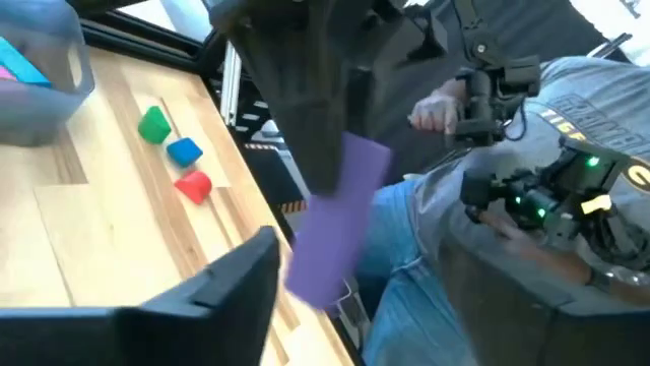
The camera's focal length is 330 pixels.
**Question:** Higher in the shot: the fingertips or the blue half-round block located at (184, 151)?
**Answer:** the blue half-round block located at (184, 151)

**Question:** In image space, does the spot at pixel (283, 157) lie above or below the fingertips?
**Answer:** above

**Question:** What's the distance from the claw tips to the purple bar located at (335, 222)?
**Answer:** approx. 0.024 meters

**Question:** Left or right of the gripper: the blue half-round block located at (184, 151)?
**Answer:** left

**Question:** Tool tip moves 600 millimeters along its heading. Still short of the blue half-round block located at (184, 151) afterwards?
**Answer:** no

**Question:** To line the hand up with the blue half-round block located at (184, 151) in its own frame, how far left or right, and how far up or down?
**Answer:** left 0.192 meters, then down 0.045 meters

